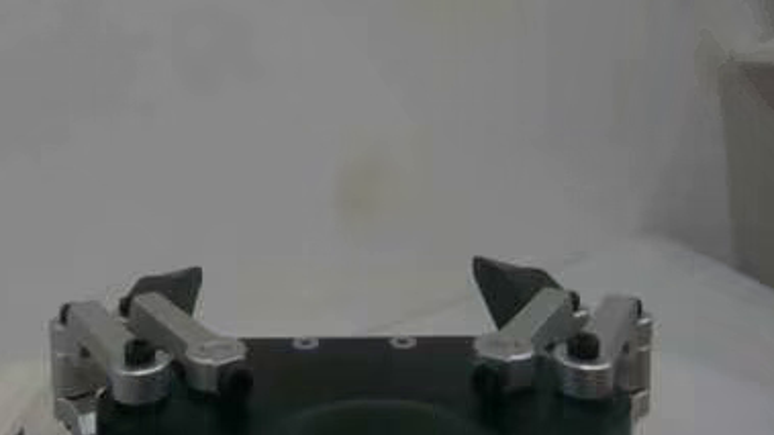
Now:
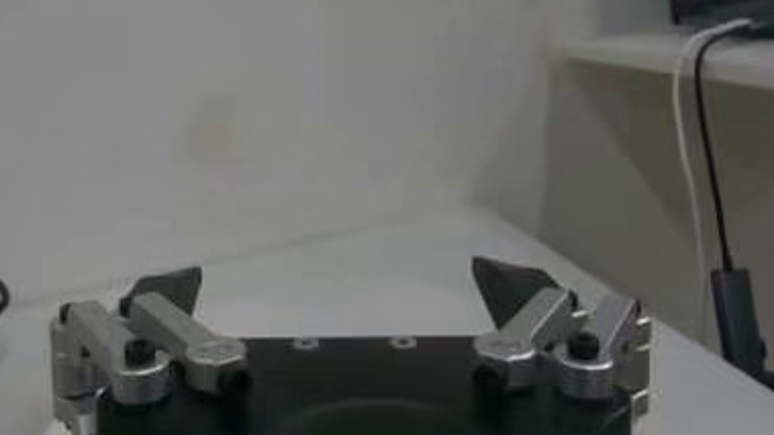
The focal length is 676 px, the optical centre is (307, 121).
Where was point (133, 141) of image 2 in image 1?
[284, 214]
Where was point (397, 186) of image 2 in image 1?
[563, 227]
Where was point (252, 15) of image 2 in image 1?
[386, 71]
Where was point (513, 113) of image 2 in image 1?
[684, 131]
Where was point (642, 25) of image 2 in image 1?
out of view
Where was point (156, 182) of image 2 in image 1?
[311, 252]
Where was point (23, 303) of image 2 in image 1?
hidden
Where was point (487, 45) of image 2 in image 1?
[642, 63]
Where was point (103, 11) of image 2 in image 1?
[239, 90]
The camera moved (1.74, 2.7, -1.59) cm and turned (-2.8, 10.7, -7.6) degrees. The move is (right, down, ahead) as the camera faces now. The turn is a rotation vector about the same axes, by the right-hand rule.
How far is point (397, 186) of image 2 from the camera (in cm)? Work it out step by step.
Match in image 1: (563, 227)
Lens distortion: small
Corrected for the turn = (563, 227) rotated by (2.8, -10.7, 7.6) degrees = (413, 212)
Shift in y = 212 - 186 = 26 px
Pixels from centre = 212 - 121 = 91 px
Depth = (focal length * move down - pixels from centre * move ahead) / shift = (676 * 2.7 - 91 * (-1.59)) / 26 = (1825.2 - (-144.69)) / 26 = 1969.89 / 26 = 75.8 cm
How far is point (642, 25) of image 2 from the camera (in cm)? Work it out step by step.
Match in image 1: out of view, so can't triangulate
Depth ≈ 80.5 cm
